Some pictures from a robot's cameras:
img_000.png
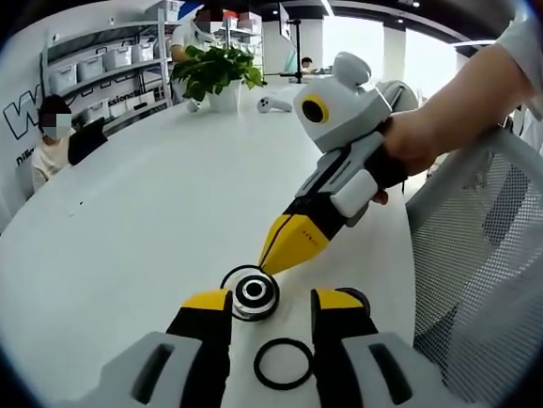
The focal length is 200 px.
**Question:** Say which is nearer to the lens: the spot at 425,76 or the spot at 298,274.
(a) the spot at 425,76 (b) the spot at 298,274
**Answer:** b

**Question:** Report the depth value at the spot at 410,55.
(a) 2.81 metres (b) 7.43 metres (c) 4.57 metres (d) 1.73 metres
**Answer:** a

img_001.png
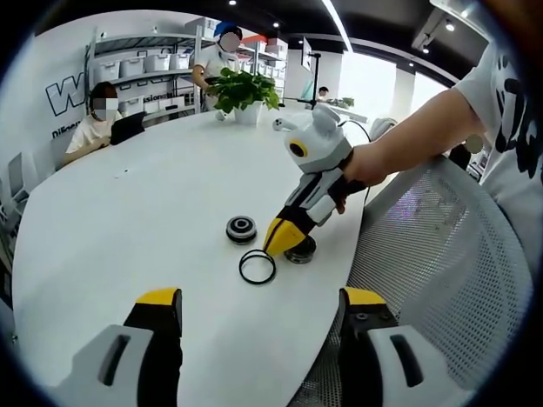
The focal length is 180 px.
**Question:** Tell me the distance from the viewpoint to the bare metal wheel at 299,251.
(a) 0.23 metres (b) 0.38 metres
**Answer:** a

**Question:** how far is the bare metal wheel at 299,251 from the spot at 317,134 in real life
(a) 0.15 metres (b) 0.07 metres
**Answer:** a

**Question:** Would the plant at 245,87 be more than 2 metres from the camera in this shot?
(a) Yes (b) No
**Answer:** b

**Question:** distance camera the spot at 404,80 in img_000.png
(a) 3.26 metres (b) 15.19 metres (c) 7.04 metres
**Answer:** a

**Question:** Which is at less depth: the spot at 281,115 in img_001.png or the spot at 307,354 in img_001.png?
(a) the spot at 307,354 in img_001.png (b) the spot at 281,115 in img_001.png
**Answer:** a

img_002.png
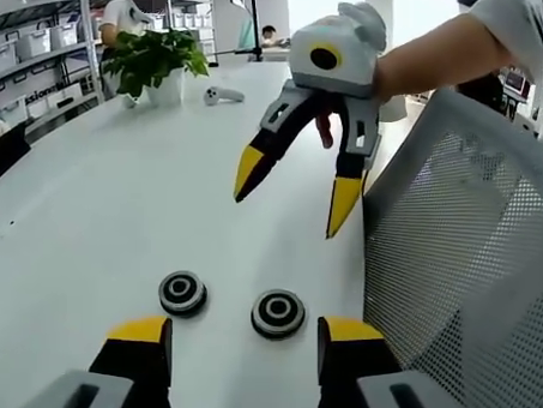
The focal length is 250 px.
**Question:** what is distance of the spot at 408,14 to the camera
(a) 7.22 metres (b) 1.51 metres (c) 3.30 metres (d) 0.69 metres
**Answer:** c

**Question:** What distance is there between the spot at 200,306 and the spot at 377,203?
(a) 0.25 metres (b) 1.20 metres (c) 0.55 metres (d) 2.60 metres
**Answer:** a

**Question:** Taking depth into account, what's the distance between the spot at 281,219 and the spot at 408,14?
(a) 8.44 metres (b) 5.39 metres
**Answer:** b

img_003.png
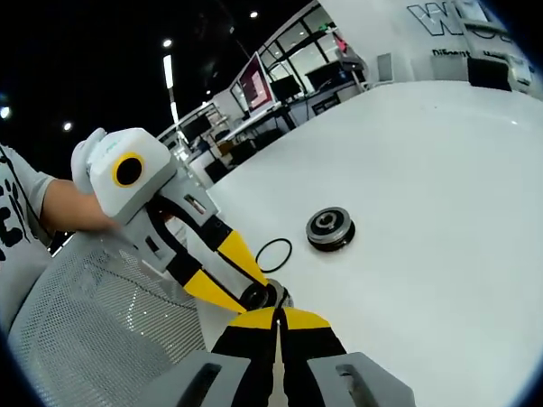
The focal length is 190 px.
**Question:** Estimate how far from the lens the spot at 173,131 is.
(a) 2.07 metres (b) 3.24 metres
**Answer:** b

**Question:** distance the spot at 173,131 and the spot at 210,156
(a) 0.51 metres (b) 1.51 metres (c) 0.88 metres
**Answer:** b

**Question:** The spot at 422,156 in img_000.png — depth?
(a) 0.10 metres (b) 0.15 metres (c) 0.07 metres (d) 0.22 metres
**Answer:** b

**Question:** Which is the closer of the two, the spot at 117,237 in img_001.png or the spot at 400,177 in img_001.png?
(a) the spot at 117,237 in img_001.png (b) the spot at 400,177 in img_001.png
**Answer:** a

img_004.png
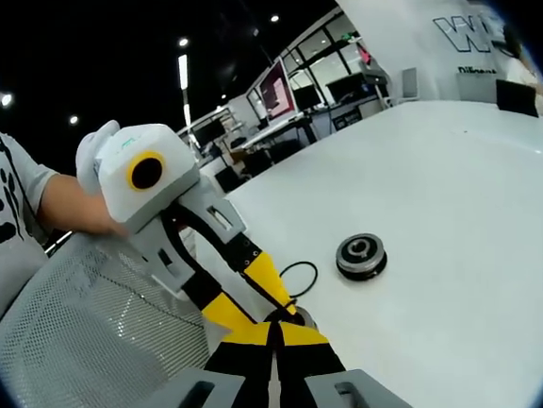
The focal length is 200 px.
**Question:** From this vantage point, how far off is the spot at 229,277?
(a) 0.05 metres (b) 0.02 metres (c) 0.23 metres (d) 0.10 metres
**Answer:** c

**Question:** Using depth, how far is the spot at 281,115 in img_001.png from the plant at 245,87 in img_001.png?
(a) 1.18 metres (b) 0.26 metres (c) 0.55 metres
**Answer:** c

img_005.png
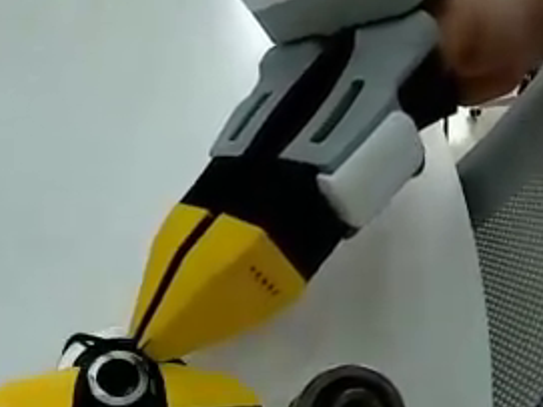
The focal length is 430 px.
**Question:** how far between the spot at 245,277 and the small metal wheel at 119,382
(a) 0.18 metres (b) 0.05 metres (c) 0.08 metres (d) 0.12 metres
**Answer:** b

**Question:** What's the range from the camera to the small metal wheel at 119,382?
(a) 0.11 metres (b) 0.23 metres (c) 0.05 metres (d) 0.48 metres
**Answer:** a

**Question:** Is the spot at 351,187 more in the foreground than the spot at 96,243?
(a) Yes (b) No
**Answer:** a

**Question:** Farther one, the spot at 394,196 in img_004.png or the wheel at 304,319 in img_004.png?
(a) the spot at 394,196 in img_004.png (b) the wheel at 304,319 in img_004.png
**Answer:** a

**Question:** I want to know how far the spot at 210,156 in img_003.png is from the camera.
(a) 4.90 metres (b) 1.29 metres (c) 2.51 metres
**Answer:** c

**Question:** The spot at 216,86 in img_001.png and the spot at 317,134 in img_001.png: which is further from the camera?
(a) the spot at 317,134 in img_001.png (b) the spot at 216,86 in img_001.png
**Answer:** b

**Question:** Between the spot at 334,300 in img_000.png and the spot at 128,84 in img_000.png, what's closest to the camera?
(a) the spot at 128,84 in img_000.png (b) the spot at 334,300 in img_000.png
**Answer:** b

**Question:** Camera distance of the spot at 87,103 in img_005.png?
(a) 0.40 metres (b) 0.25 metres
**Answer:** b

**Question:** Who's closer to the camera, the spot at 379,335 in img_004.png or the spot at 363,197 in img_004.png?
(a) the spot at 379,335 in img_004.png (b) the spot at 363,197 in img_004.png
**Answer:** a

